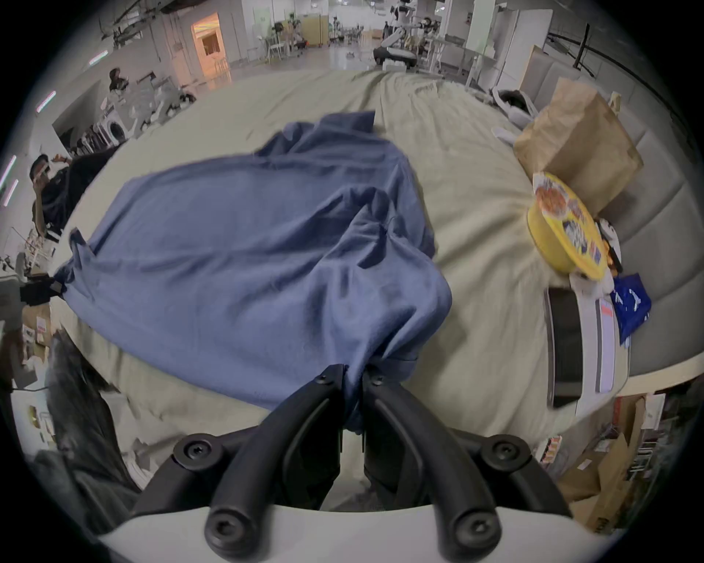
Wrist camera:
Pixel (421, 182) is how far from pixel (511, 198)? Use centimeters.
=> 16.4 cm.
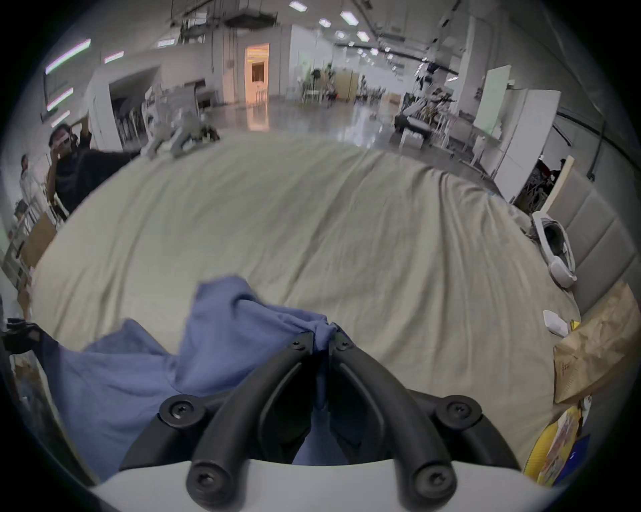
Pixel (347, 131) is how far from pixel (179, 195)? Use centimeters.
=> 315.4 cm.
